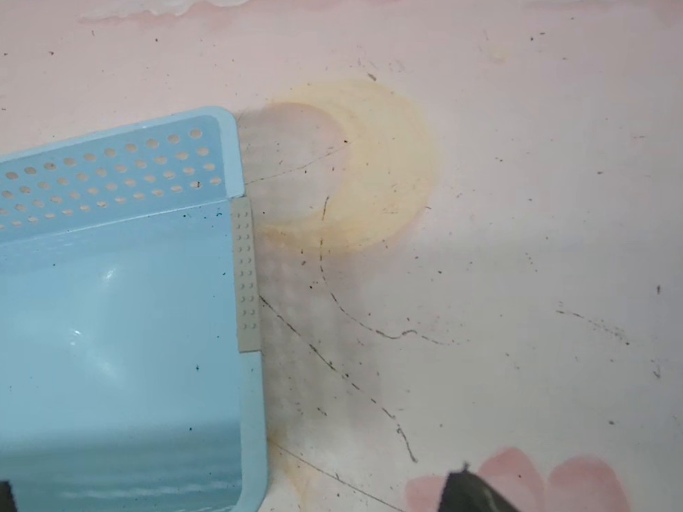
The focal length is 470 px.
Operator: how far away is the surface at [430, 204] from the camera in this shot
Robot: Approx. 336 millimetres.
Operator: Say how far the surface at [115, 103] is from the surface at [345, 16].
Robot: Approx. 219 millimetres.
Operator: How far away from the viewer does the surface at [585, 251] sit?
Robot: Approx. 320 millimetres.
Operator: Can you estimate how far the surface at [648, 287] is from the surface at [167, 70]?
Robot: Approx. 381 millimetres.
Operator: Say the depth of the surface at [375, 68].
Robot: Approx. 389 millimetres.
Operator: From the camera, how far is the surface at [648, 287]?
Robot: Approx. 310 millimetres.
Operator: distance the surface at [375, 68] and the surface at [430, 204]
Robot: Approx. 124 millimetres.
